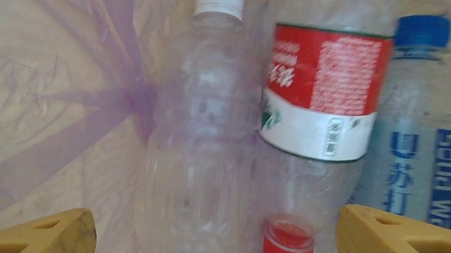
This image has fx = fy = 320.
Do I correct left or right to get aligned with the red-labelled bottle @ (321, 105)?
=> right
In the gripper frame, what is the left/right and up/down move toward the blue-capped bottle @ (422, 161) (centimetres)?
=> right 11.3 / down 2.9
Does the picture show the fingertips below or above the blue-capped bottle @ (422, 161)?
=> below
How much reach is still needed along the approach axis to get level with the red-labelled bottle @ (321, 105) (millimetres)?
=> 80
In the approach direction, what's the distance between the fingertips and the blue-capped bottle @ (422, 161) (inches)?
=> 2.9
